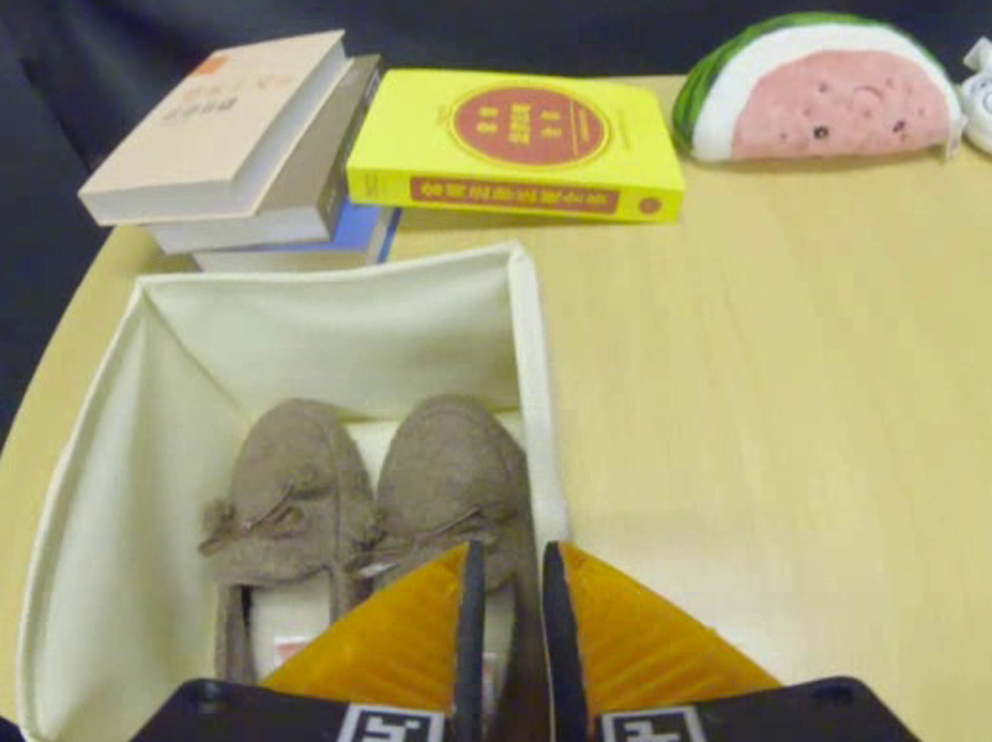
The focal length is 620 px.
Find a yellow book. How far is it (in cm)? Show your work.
Position in the image: (480, 141)
Endpoints: (358, 133), (674, 155)
Size in the image = sqrt((674 - 358)^2 + (155 - 133)^2) = 317 px
True size: about 26.7 cm
Distance from the camera = focal length * true size / size in the image = 620 * 26.7 / 317 = 52.2 cm
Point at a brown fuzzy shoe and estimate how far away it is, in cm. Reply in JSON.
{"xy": [301, 493], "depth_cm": 25.2}
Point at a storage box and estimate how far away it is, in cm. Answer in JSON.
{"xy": [387, 335], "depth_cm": 27.8}
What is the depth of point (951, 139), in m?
0.520
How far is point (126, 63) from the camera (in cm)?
70.8
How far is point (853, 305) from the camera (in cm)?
42.6
